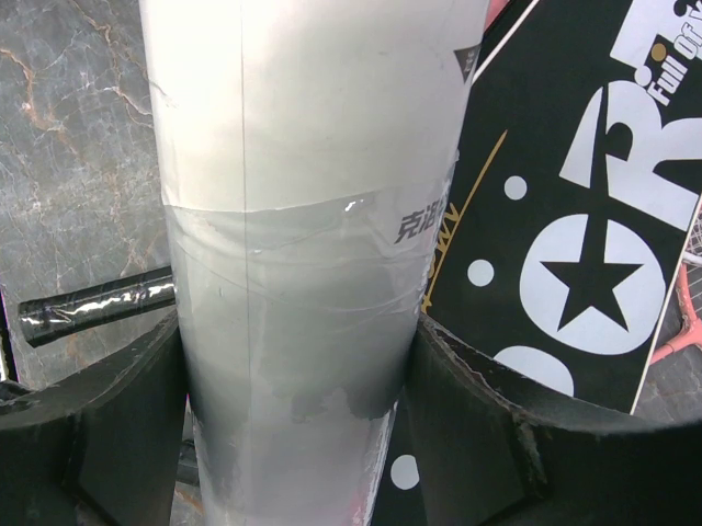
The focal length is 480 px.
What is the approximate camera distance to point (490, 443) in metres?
0.078

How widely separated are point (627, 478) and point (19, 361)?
372mm

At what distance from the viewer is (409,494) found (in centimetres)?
30.2

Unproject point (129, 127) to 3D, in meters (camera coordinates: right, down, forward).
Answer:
(-0.164, -0.100, 0.335)

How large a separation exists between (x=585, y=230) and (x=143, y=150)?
0.318 meters

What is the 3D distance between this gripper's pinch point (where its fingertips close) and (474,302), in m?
0.201

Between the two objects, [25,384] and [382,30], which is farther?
[25,384]

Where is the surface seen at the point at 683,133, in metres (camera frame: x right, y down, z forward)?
(0.230, -0.091, 0.353)

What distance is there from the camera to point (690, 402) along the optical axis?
39.1 cm

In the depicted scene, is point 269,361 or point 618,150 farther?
point 618,150

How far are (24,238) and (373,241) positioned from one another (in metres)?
0.331

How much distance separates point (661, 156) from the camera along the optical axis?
0.350 meters

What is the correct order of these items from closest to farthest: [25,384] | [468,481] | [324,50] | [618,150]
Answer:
[324,50], [468,481], [25,384], [618,150]

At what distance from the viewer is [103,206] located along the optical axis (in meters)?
0.328

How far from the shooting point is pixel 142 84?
339mm

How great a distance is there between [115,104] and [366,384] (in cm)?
32.0

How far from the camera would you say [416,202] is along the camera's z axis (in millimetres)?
89

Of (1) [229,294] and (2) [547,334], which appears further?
(2) [547,334]

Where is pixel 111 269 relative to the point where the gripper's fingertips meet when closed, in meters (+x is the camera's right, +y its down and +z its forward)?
(-0.156, -0.013, 0.177)

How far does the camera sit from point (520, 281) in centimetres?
33.1

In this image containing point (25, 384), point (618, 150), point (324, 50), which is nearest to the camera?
point (324, 50)

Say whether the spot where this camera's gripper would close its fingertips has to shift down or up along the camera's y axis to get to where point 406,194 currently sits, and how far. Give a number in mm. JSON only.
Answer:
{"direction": "up", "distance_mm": 30}

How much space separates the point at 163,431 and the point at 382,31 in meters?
0.094

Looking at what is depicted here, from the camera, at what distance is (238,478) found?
12.4 cm

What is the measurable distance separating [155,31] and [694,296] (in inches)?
17.14

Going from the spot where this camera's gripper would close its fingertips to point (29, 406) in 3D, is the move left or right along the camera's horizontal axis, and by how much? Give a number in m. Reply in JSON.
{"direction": "left", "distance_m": 0.035}

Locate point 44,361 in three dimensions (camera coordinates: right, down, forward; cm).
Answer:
(-21.7, 7.0, 31.4)
